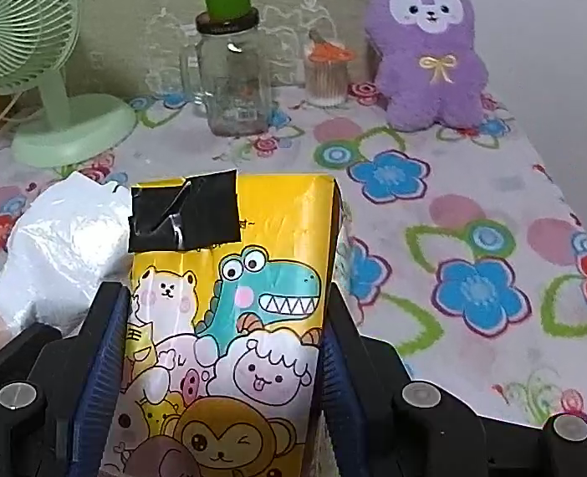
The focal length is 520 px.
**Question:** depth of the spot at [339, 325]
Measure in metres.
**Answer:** Roughly 0.104 m.

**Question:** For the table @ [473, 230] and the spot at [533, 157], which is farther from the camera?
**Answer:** It would be the spot at [533, 157].

